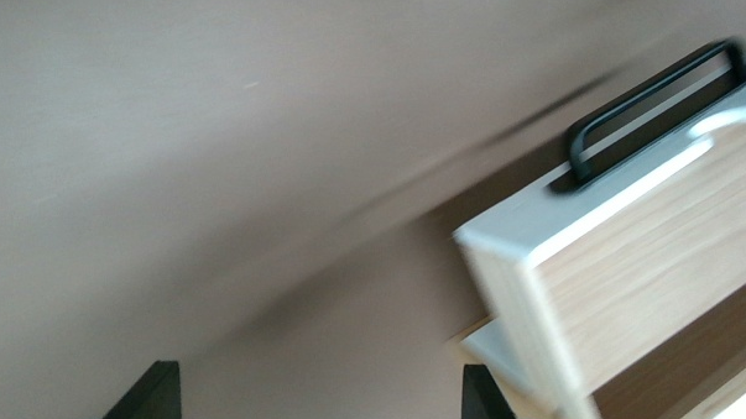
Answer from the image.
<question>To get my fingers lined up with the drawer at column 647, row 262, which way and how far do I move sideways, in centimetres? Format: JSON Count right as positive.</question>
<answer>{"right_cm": 23.9}</answer>
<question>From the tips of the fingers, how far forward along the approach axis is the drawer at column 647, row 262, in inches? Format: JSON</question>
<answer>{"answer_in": 8.1}</answer>
